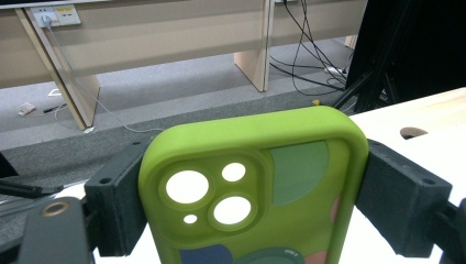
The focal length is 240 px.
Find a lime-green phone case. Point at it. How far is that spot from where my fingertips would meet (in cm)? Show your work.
Where the fingertips would meet: at (254, 146), depth ≈ 11.2 cm
Lime-green phone case: at (250, 178), depth ≈ 7.4 cm
Forward = object depth - fingertip depth = 7.4 - 11.2 = -3.8 cm
Right of the fingertips ≈ -0.5 cm
Down from the fingertips ≈ 0.8 cm
Straight-line distance = √(forward² + right² + down²) = √((-3.8)² + (-0.5)² + 0.8²) = 3.9 cm
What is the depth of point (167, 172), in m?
0.070
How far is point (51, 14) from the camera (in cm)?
107.7
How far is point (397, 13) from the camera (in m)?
1.099
